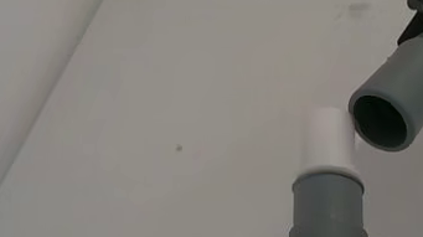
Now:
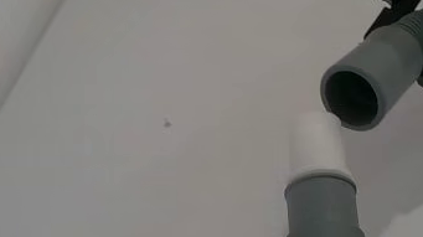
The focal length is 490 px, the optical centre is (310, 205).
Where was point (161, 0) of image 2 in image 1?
[172, 35]
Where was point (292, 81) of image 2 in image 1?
[296, 106]
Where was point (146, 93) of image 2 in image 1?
[162, 123]
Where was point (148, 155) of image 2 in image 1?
[165, 181]
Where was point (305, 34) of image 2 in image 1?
[308, 61]
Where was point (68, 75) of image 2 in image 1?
[89, 108]
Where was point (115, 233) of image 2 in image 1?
out of view
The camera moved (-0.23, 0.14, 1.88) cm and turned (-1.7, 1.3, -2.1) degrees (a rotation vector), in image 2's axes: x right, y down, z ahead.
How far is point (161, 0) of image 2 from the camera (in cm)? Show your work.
In image 1: (172, 35)
Lens distortion: small
Without the rotation = (172, 35) rotated by (1.7, -1.3, 2.1) degrees = (165, 12)
Parallax in y = 12 - 0 = 12 px
Pixels from centre = 12 - 205 = -193 px
Depth = (focal length * move down - pixels from centre * move ahead) / parallax = (490 * 0.14 - (-193) * 1.88) / 12 = (68.6 - (-362.84)) / 12 = 431.44 / 12 = 36.0 cm
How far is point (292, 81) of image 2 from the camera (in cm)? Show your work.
In image 1: (296, 106)
Lens distortion: small
Without the rotation = (296, 106) rotated by (1.7, -1.3, 2.1) degrees = (289, 90)
Parallax in y = 90 - 81 = 9 px, too small to triangulate
Depth ~ 28.9 cm
